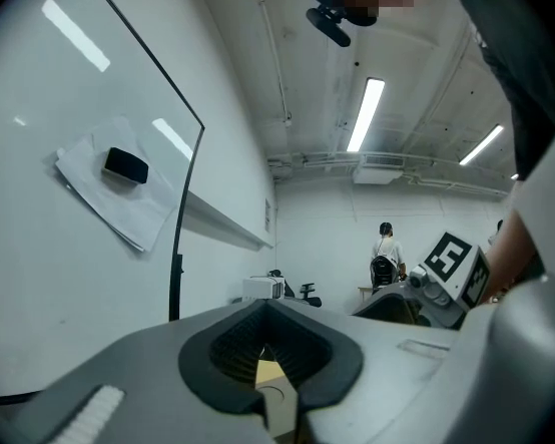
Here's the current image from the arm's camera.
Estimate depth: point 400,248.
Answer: 1659 mm
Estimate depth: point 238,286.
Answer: 1673 mm
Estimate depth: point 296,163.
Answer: 3228 mm
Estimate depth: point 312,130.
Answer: 2526 mm
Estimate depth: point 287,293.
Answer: 2827 mm
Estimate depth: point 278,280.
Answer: 1532 mm
